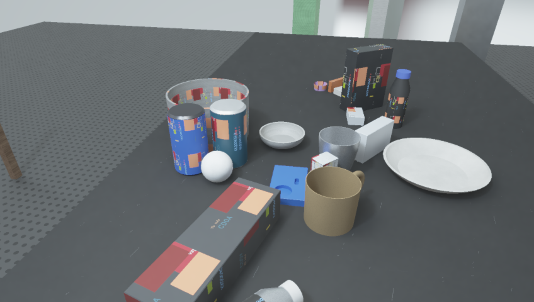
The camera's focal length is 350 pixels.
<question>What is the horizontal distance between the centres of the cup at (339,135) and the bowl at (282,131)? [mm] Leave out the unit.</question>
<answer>146</answer>
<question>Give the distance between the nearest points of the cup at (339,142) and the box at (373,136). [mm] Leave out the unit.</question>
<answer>30</answer>
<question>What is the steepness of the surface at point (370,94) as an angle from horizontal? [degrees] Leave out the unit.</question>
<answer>90</answer>
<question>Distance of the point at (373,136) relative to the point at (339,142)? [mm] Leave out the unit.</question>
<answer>73</answer>
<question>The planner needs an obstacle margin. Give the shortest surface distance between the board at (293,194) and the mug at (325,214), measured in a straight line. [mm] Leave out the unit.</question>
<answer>6</answer>
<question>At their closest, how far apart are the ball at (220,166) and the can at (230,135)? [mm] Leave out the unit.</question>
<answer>4</answer>
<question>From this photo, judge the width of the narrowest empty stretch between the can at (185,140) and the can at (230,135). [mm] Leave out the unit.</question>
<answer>9</answer>
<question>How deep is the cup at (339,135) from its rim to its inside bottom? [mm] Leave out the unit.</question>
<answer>77</answer>
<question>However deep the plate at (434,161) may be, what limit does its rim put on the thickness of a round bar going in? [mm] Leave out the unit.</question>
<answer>177</answer>
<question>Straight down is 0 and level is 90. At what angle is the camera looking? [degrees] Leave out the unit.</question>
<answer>59</answer>
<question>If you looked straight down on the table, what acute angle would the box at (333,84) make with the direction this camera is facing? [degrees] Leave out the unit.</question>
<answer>52</answer>
